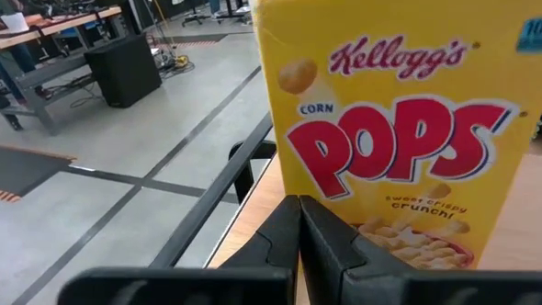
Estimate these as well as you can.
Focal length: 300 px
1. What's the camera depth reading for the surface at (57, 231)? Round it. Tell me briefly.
Roughly 1.6m from the viewpoint.
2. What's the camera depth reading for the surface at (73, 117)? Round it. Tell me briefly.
Roughly 2.9m from the viewpoint.
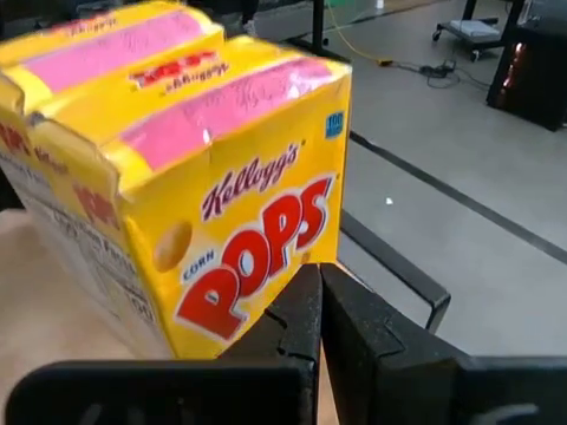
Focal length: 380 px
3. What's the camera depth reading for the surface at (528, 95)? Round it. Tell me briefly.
Roughly 2.3m from the viewpoint.
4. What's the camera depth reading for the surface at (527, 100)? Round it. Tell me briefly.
Roughly 2.3m from the viewpoint.
